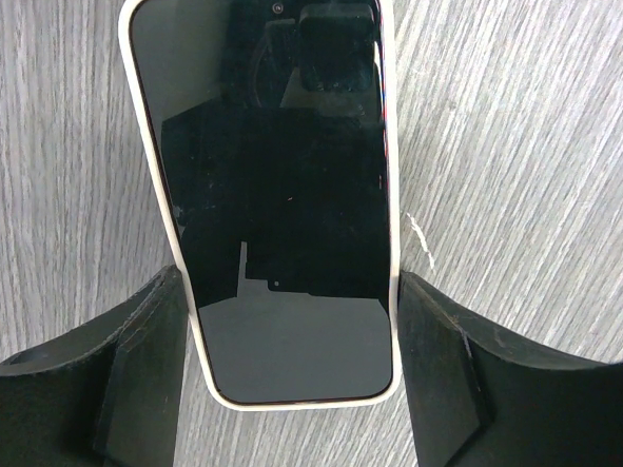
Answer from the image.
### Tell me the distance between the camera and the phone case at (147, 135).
0.124 m

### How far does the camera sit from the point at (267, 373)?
0.156 m

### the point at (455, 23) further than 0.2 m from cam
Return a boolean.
False

